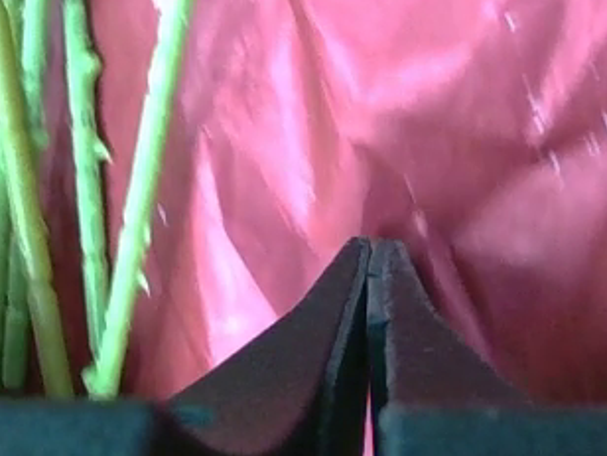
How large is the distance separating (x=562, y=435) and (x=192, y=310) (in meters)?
0.148

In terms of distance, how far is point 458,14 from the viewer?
0.133 m

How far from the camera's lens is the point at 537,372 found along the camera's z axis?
137 mm

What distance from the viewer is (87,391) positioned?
18.9 centimetres

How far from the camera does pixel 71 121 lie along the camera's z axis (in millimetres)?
184

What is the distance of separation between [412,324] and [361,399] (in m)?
0.023

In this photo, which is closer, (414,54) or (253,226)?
(414,54)

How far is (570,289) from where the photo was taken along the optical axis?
13.1cm

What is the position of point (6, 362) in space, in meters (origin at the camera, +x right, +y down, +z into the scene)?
(-0.065, 0.029, 0.203)

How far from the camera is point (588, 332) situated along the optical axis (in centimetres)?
13.1

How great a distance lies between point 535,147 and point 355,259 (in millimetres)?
33

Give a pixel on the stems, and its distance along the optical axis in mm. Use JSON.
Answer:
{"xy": [4, 77], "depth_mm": 180}

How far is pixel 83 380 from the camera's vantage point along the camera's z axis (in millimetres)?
196

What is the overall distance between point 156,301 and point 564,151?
0.304ft

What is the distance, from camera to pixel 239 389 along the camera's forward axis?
0.279 ft

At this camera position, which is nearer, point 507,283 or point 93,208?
point 507,283

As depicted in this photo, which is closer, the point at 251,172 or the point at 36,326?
the point at 251,172

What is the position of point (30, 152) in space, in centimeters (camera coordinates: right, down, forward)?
(-5.6, -1.6, 18.6)
